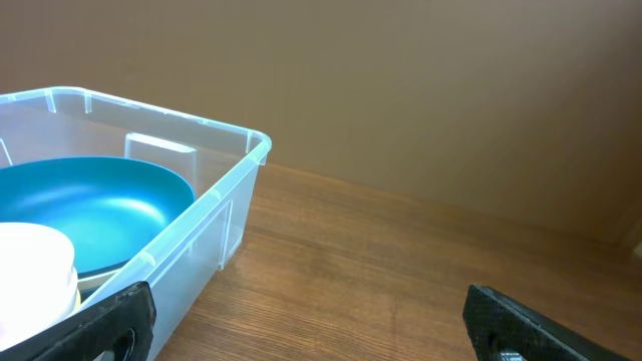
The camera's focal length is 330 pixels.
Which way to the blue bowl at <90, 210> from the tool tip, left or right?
left
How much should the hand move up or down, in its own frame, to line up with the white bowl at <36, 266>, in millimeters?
33 millimeters down
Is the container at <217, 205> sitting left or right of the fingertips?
left
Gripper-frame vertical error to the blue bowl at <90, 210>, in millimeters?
109 millimeters down
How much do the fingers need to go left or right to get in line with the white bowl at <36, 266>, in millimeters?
138 millimeters left
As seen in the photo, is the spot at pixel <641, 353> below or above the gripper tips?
below
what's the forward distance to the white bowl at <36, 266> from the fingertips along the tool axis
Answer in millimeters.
53 millimeters
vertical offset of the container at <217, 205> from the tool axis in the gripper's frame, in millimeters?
48 millimeters down
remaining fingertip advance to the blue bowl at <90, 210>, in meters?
0.239 meters
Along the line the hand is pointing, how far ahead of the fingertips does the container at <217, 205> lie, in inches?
5.6 inches
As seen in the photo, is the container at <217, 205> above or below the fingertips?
above
